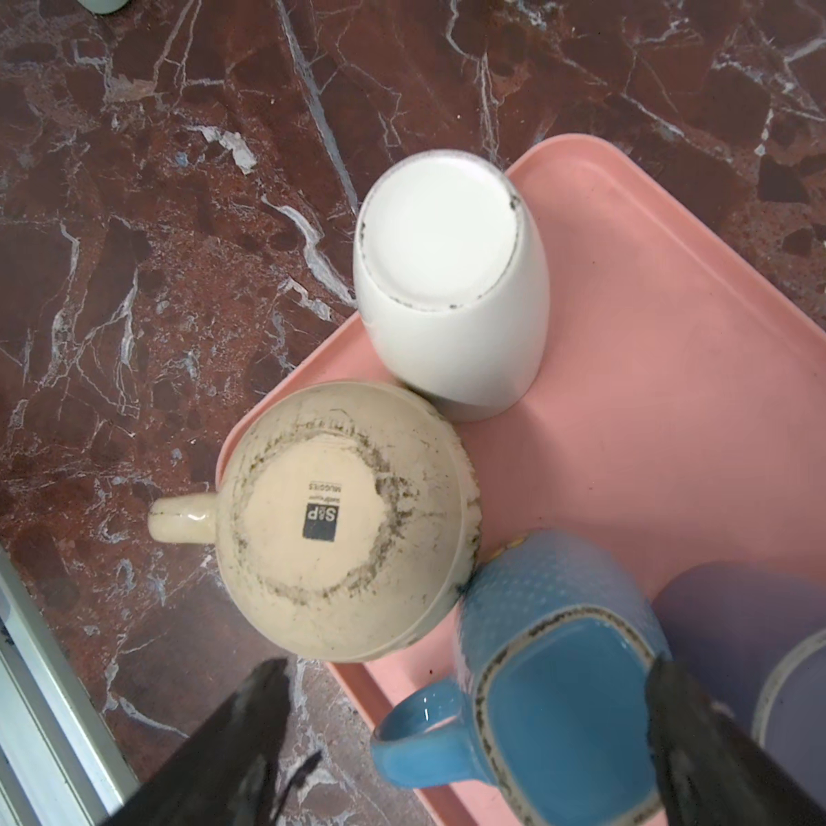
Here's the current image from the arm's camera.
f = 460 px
[request] Which way should I jog the tool to line it up with the upside-down blue mug near (563, 686), left or right?
A. left B. right
[reply] B. right
[request] am i left of the pink tray near (675, 356)
A. No B. Yes
[reply] B. Yes
[request] How far ahead of the fingertips, along the approach axis, is the upside-down blue mug near (563, 686)?
[reply] 1.6 centimeters.
[request] How much more must the gripper move forward for its fingers to be level with the pink tray near (675, 356)?
A. 7.3 centimeters B. 35.0 centimeters C. 76.3 centimeters D. 16.0 centimeters
[reply] D. 16.0 centimeters
